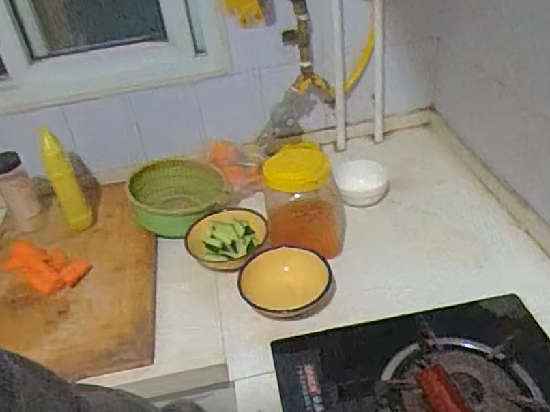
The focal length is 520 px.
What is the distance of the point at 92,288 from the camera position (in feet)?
3.13

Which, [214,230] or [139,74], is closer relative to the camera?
[214,230]

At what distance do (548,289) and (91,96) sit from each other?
3.082 ft

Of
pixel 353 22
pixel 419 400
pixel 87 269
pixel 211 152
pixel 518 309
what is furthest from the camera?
pixel 211 152

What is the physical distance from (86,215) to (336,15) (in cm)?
67.1

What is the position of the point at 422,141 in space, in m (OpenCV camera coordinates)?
(0.362, -0.159, 1.288)

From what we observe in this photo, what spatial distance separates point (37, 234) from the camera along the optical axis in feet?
3.62

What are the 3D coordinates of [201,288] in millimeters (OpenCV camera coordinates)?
(-136, 153, 974)

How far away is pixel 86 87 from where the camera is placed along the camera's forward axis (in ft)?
3.84

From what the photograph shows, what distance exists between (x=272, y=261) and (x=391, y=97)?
0.64 metres

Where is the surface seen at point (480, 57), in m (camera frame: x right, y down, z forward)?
(0.505, -0.365, 1.285)

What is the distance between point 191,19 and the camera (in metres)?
1.82

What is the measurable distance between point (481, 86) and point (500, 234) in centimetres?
53.0

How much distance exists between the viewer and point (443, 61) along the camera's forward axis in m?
1.29

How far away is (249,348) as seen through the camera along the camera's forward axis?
2.824ft

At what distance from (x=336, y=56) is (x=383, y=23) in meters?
0.13

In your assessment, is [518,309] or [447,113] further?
[447,113]

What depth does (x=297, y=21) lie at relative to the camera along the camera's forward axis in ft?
3.57

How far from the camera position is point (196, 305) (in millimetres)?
952

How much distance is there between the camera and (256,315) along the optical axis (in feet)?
2.98

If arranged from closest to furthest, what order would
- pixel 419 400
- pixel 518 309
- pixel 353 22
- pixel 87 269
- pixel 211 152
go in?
1. pixel 419 400
2. pixel 518 309
3. pixel 87 269
4. pixel 353 22
5. pixel 211 152

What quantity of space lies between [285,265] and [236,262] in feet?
0.35

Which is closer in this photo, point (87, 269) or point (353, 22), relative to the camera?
point (87, 269)
